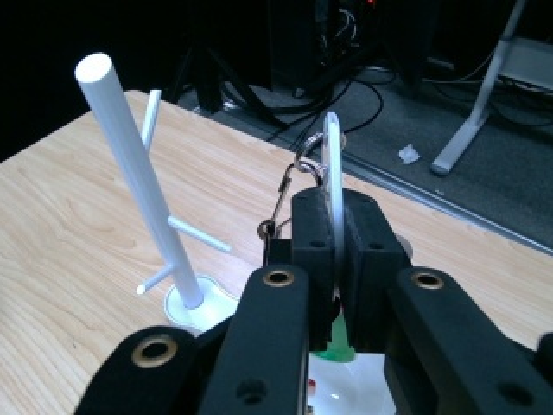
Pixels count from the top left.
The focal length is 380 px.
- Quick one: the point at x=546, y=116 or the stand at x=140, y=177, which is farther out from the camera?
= point at x=546, y=116
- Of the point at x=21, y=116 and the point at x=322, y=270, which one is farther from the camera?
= point at x=21, y=116
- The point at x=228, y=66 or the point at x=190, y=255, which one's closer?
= point at x=190, y=255
